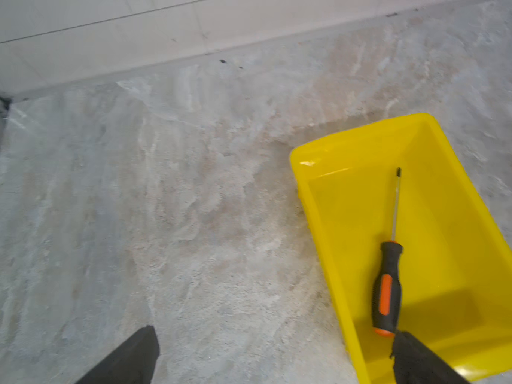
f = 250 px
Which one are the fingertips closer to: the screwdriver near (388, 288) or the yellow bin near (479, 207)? screwdriver
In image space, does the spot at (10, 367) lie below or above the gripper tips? below
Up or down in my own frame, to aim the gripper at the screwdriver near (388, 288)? down
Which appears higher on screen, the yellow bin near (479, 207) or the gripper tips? the yellow bin near (479, 207)
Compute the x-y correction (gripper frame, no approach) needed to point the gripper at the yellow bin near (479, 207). 214 mm right, 49 mm down
